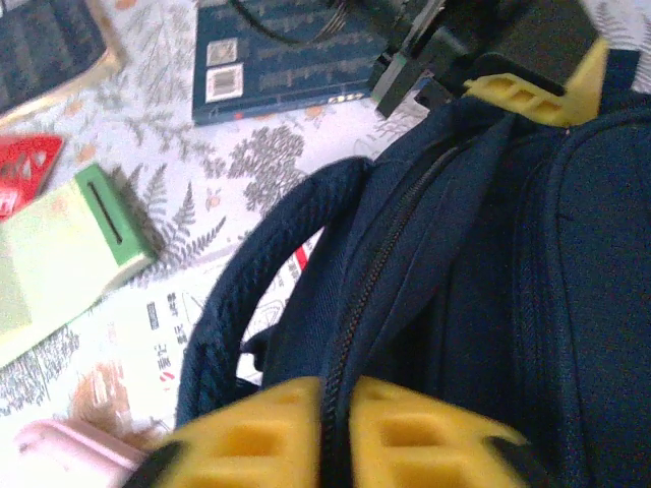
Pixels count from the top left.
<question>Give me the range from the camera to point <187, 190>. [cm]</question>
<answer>28.7 centimeters</answer>
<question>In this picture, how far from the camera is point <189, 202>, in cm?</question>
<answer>28.2 centimeters</answer>
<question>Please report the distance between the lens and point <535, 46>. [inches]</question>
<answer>6.2 inches</answer>
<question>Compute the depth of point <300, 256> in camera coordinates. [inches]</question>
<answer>9.8 inches</answer>
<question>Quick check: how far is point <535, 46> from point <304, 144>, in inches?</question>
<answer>6.6 inches</answer>
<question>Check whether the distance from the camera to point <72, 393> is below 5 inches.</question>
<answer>no</answer>
